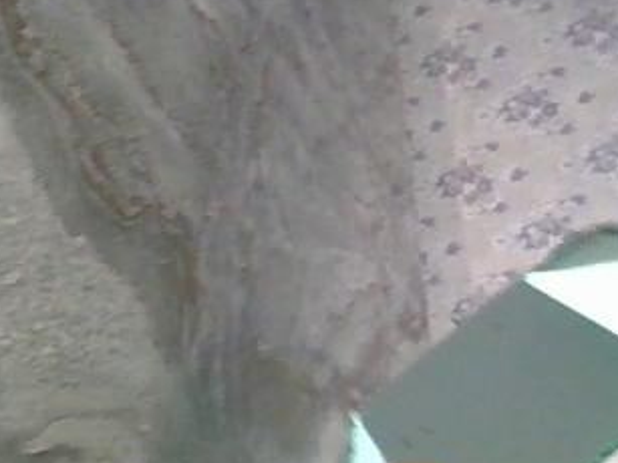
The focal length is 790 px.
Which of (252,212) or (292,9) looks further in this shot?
(292,9)

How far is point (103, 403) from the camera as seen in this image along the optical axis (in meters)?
0.207

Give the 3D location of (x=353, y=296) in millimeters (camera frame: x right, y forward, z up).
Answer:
(24, 443, -36)

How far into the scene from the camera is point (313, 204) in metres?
0.400

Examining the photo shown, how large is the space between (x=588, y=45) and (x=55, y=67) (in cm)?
60.3

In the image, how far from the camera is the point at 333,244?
1.378ft

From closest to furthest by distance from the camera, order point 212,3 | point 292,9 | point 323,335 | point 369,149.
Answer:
point 212,3 < point 323,335 < point 292,9 < point 369,149

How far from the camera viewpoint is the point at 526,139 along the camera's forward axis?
714 millimetres

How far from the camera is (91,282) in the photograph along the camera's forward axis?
21.0 cm

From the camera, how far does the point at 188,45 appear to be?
28.8cm

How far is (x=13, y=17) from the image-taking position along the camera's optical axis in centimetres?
19.3

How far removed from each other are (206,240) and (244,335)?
0.043 metres

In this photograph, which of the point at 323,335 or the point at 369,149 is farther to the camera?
the point at 369,149

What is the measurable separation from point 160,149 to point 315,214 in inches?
5.95

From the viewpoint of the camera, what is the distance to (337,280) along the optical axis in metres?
0.418

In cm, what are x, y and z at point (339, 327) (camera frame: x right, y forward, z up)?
(1.5, 41.1, -4.9)

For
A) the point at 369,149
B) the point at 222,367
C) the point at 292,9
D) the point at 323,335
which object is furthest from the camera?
the point at 369,149

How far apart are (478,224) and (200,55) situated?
0.465 m

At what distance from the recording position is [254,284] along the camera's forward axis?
1.032 feet

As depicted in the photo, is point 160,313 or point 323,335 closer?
point 160,313

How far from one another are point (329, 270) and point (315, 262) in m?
0.021

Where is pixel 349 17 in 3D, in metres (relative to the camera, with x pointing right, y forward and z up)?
(0.026, 0.529, 0.143)

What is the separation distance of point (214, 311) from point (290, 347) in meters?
0.072
